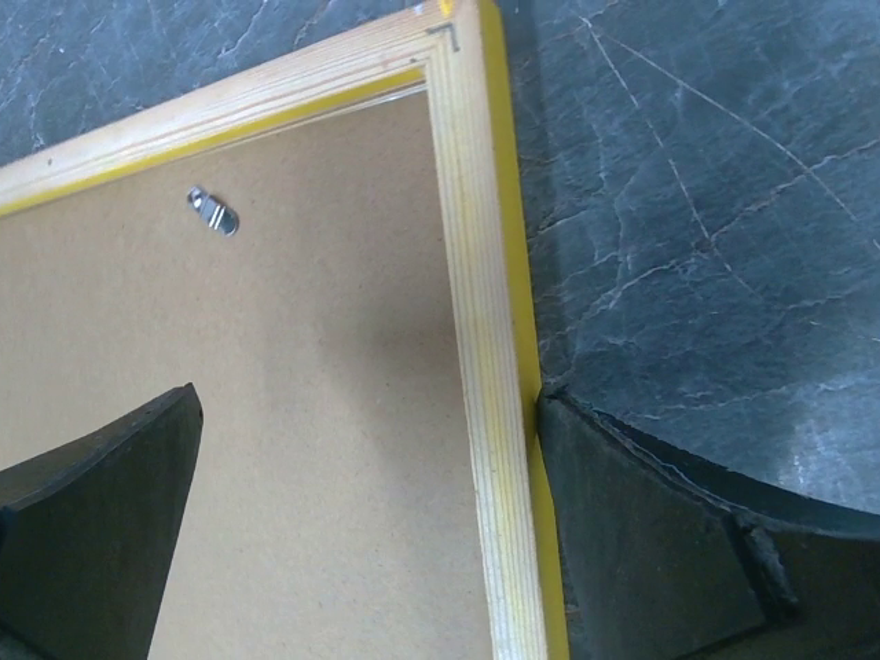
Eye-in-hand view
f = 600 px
left or right from the gripper to the brown backing board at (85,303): left
forward gripper travel left to the brown backing board: 3.2 inches
axial distance tip to the small metal clip at (211,209): 3.1 inches
side offset from the gripper to the small metal clip at (211,209): 2.1 inches to the left
